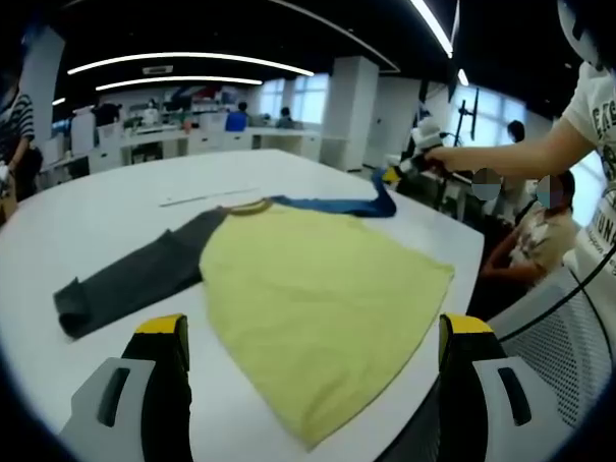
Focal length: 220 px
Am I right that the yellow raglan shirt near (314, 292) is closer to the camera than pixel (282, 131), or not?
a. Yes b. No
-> a.
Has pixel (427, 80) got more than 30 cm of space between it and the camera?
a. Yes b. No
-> a.
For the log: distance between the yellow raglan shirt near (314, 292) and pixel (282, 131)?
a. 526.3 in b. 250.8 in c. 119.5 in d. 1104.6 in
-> c.
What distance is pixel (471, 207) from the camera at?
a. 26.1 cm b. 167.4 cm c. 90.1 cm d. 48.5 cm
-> b.
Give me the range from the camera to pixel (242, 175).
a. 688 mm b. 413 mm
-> a.
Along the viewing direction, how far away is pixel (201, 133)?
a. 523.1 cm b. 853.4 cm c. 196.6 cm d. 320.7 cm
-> c.
